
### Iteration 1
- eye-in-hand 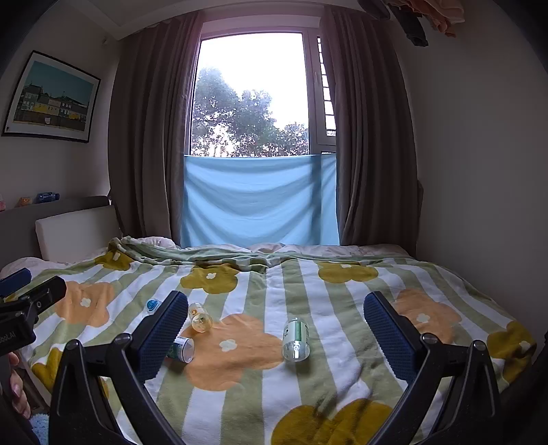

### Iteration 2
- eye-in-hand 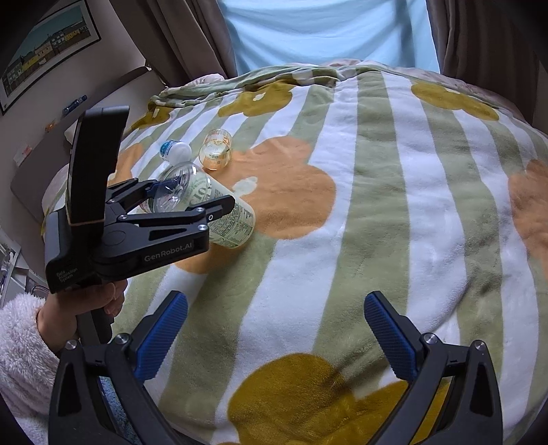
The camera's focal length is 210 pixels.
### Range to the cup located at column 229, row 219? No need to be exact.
215mm.

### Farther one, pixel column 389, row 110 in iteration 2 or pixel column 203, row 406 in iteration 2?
Pixel column 389, row 110 in iteration 2.

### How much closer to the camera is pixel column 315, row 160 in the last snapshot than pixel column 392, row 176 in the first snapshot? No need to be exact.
855mm.

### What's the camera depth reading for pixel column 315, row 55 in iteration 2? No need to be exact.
777mm.

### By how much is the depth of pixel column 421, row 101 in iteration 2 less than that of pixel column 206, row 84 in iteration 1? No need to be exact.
928mm.

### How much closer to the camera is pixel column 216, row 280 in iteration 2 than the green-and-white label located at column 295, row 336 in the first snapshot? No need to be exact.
187mm.

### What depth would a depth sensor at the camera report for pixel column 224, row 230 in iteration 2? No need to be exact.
219mm.

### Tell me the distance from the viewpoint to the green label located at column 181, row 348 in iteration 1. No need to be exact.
378mm.

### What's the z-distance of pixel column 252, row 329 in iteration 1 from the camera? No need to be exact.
532mm.

